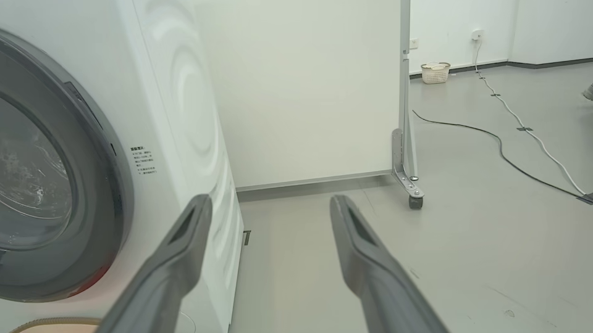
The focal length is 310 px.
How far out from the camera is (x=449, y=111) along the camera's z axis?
2072 mm

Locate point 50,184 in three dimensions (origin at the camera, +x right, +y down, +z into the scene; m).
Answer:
(-0.413, 0.027, 0.456)

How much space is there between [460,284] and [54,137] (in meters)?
0.84

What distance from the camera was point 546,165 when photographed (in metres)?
1.22

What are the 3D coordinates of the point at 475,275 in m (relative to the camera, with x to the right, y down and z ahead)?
(0.414, 0.257, 0.726)

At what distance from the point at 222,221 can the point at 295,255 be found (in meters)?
0.27

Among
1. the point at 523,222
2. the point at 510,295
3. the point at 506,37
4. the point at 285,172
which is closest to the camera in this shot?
the point at 510,295

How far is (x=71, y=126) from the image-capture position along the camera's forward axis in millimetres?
383

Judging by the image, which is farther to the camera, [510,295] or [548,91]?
[548,91]

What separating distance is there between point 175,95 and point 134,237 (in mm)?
257

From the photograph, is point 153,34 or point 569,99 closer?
point 153,34

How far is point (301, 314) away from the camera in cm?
66.1

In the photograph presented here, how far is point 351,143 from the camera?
43.27 inches

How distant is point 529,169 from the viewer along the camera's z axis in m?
1.21

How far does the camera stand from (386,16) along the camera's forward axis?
3.145 feet

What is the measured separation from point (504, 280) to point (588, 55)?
3.08 m

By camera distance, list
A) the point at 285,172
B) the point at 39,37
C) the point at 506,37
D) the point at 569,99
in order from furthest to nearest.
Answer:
the point at 506,37
the point at 569,99
the point at 285,172
the point at 39,37

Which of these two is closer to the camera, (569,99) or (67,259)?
(67,259)

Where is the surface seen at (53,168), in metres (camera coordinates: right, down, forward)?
(-0.389, 0.000, 0.439)

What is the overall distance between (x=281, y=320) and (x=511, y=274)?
537 millimetres

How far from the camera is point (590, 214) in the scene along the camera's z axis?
0.90 metres

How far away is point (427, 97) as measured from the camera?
2532 millimetres

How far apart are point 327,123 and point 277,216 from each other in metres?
0.37
